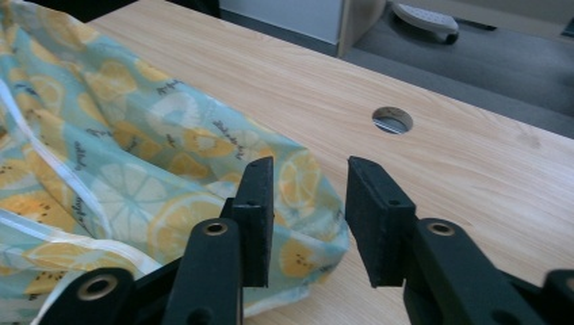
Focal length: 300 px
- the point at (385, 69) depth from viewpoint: 1456mm.
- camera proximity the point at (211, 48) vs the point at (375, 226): The point at (375, 226).
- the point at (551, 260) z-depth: 249mm.
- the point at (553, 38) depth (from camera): 1023mm.
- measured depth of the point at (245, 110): 373mm.
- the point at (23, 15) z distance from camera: 254mm.
